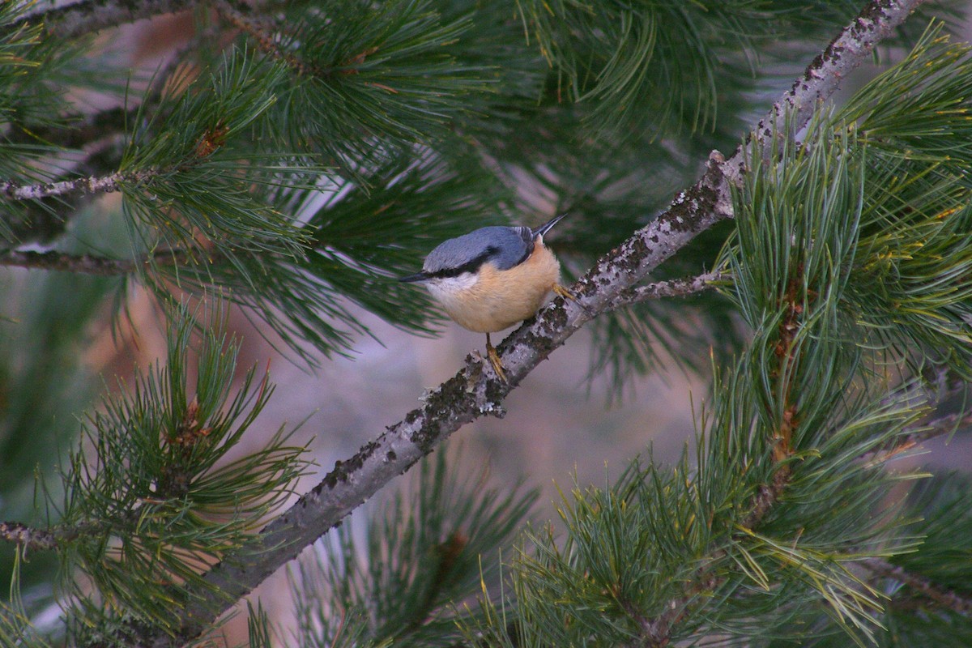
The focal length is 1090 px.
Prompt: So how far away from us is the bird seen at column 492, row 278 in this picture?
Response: 64.9 centimeters

